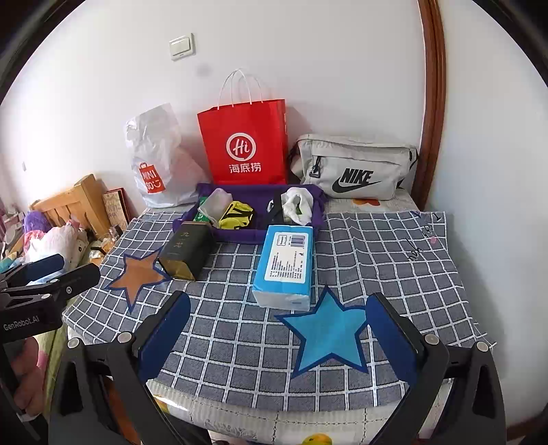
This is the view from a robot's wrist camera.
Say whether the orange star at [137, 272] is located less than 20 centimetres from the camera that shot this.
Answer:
no
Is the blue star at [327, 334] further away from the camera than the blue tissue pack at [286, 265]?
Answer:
no
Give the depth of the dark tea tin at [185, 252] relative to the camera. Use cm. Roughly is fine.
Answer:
Looks like 38 centimetres.
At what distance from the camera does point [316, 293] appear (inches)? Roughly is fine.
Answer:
That's 14 inches.
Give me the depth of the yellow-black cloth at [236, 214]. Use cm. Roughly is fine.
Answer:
Maybe 52 centimetres.
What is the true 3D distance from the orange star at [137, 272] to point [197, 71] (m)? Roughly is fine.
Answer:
Roughly 0.62 metres in a straight line.
